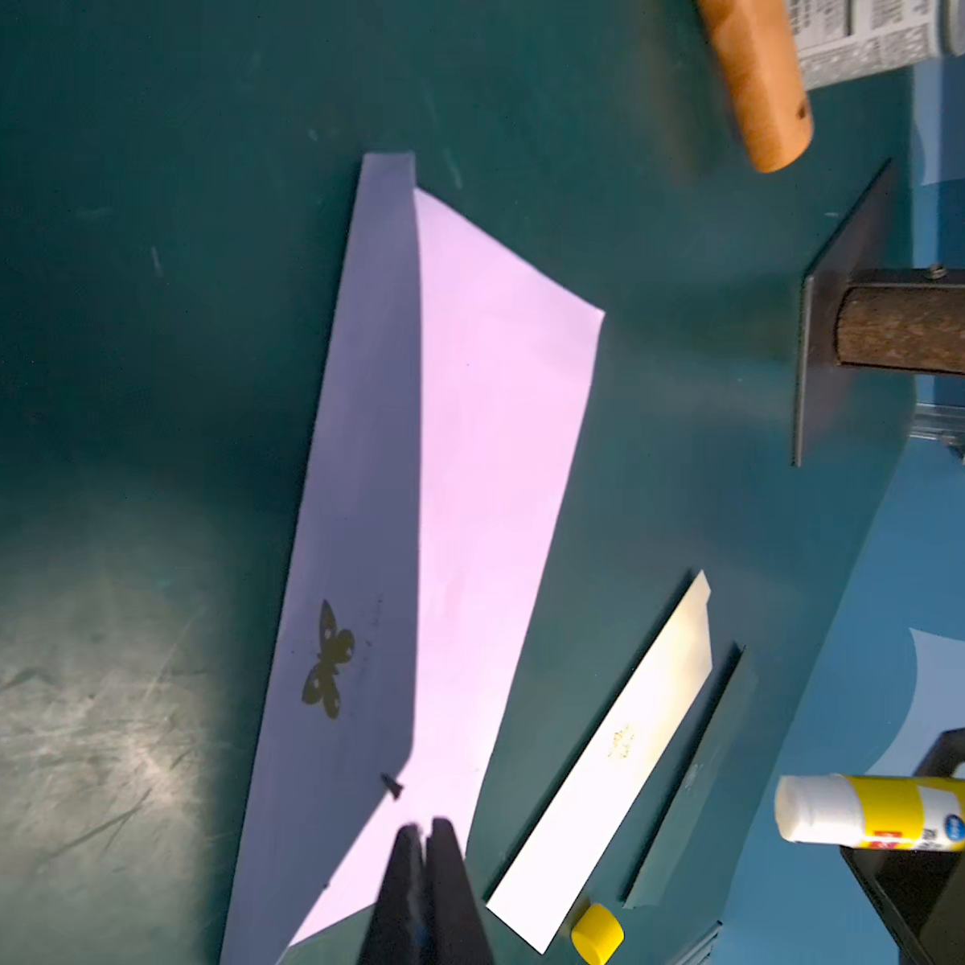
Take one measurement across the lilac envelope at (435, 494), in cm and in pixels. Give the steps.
Physical size ≈ 22.1 cm
Opposite edges: (361, 908), (483, 233)
Size in pixels = √((483 − 361)² + (908 − 233)²) = 686 px
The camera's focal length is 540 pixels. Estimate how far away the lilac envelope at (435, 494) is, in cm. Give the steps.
Distance from the camera = focal length × physical size ÷ size in pixels = 540 × 22.1 ÷ 686 = 17.4 cm
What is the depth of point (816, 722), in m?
0.695
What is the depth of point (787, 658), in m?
0.574
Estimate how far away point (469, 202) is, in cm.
15.1
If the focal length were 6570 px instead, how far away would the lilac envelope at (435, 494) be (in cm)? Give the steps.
Distance from the camera = focal length × physical size ÷ size in pixels = 6570 × 22.1 ÷ 686 = 211.7 cm
